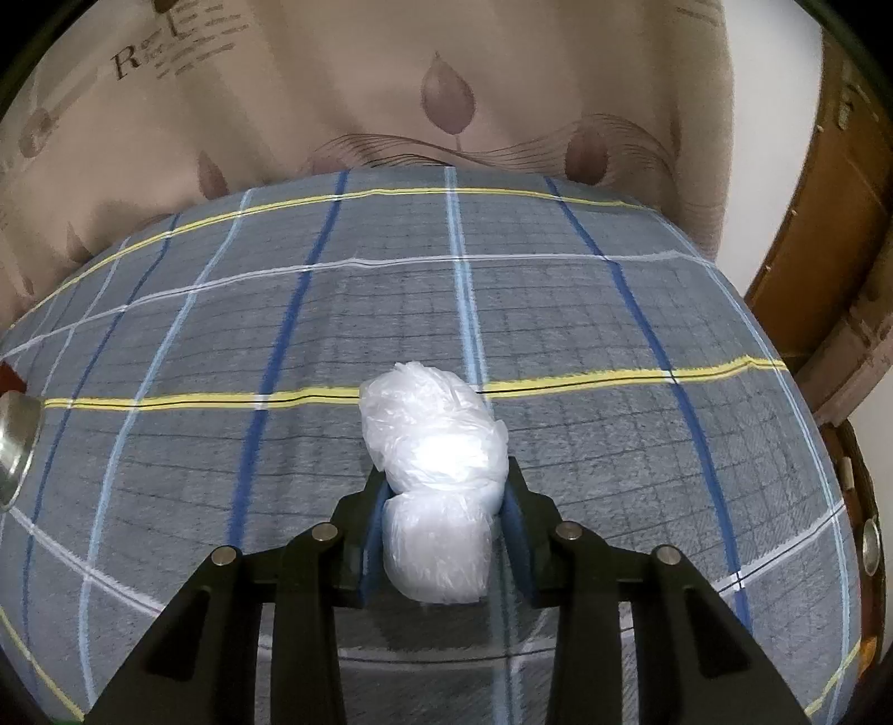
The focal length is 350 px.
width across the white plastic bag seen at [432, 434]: 3.3 centimeters
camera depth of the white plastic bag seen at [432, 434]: 9.8 centimeters
